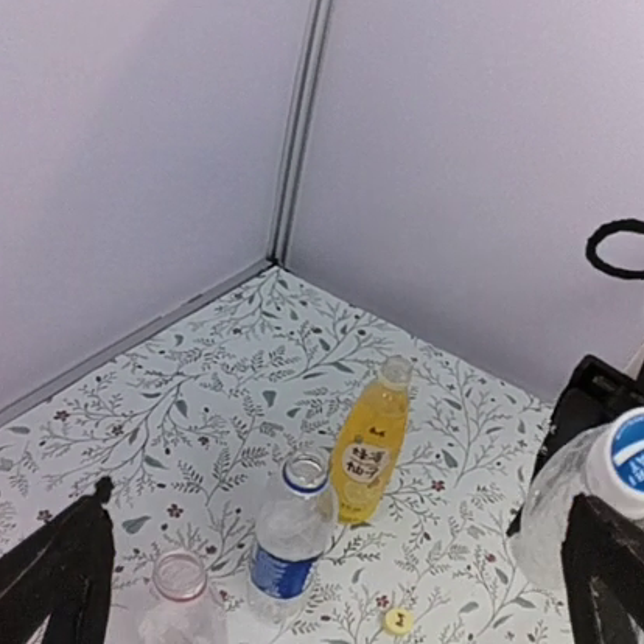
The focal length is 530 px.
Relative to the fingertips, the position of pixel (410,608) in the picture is lower.
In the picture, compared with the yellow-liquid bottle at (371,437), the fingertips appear lower.
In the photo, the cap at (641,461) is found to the right of the gripper.
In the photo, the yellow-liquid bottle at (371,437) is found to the right of the gripper.
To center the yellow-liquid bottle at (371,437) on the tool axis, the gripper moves 3.0 cm right and 26.2 cm down.
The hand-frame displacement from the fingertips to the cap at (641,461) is 8.8 cm right, 2.1 cm down and 3.1 cm forward.
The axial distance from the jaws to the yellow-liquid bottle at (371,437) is 29.7 cm.
